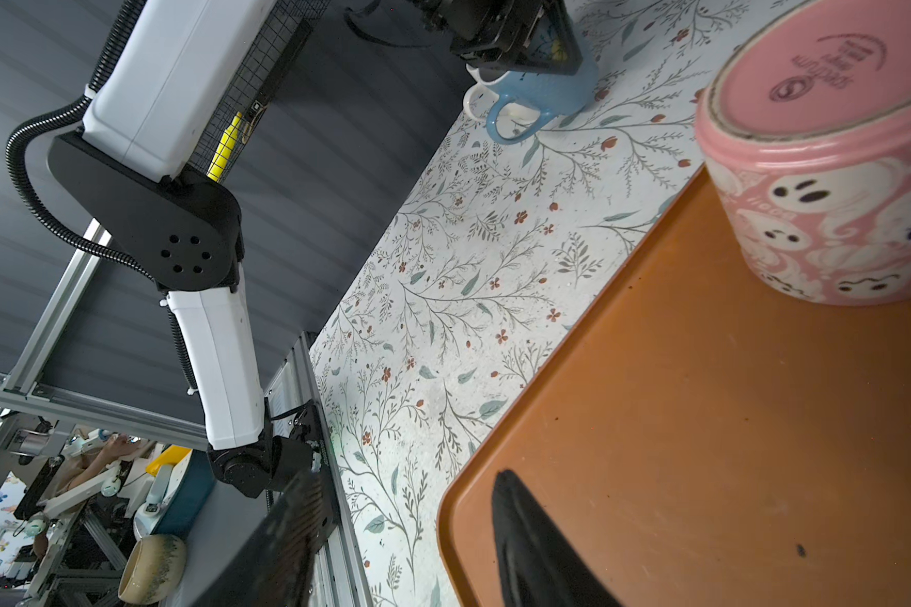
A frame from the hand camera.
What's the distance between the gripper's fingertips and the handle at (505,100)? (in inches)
14.7 inches
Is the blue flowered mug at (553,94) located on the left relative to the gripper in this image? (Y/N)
N
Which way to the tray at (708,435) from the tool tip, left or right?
right
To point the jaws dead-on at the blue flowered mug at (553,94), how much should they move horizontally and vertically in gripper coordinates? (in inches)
6.0 inches right / 3.7 inches up
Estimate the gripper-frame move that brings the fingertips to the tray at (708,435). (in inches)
6.9 inches right / 2.9 inches down / 3.1 inches forward
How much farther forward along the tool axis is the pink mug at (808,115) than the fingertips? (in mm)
82 millimetres
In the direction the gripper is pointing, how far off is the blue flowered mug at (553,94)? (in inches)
13.1 inches
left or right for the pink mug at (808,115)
right
